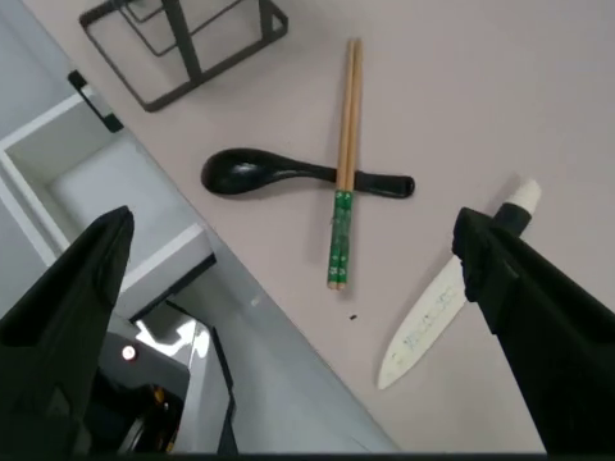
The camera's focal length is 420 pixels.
| distance from the surface at (173, 318) to the surface at (167, 268) | 241 millimetres. |
| the surface at (460, 352) vs the surface at (219, 364) nearer | The surface at (460, 352). |
| estimated 3D distance, the surface at (67, 191) to the surface at (219, 364) | 426 millimetres. |
| camera depth of the surface at (163, 306) | 816 millimetres. |
